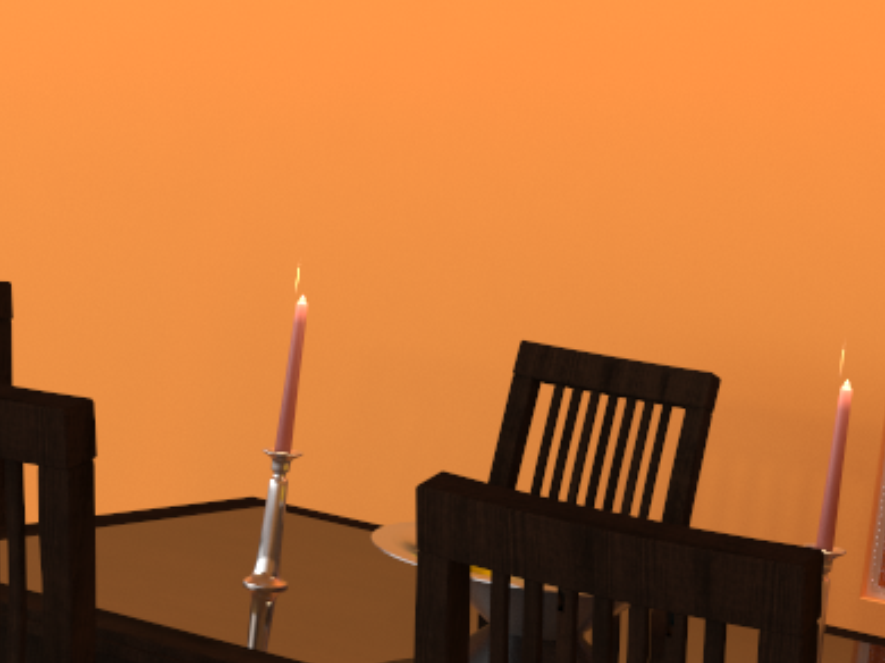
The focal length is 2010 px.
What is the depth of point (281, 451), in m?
1.961
